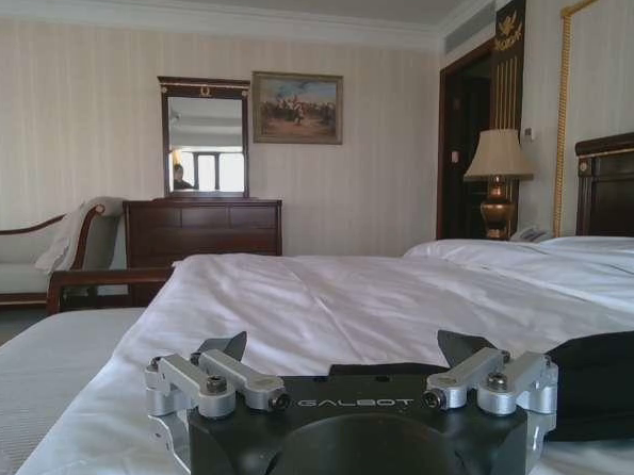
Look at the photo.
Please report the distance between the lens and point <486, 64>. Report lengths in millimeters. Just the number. 3682
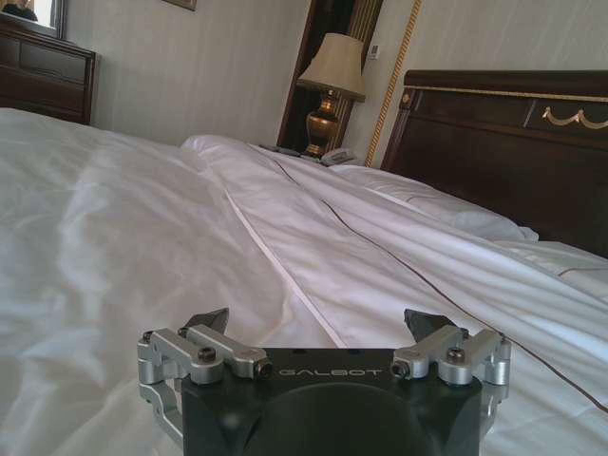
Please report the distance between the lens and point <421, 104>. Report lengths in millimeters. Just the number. 1852
